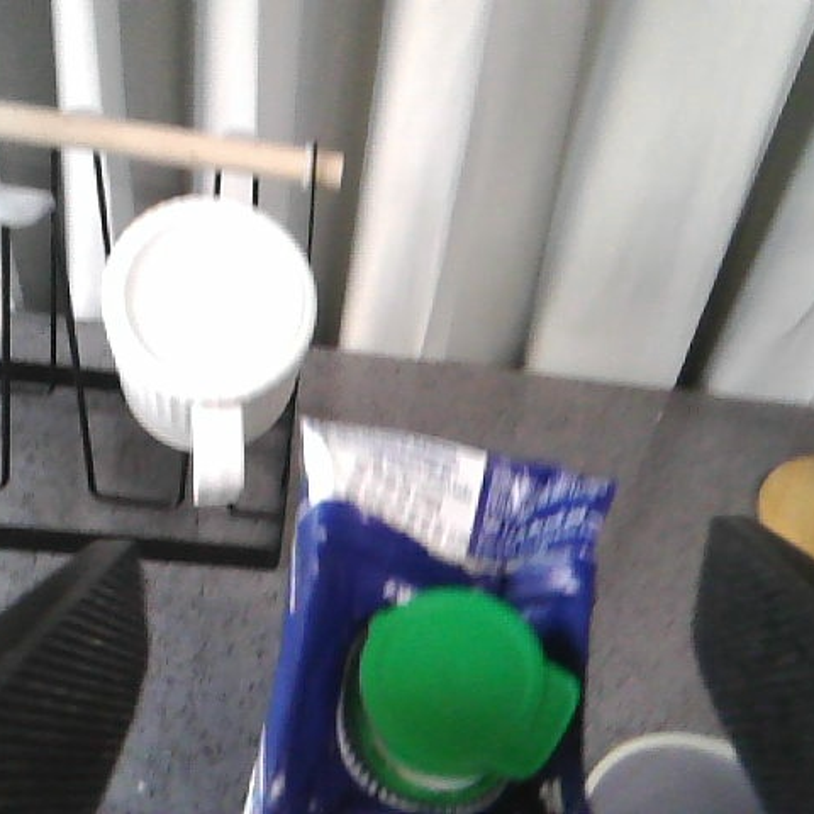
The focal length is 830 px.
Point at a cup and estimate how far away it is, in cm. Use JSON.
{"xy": [207, 280], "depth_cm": 30.8}
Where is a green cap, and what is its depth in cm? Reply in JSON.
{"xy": [463, 696], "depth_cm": 13.7}
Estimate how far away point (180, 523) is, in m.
0.413
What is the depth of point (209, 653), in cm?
36.2
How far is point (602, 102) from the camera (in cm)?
49.4
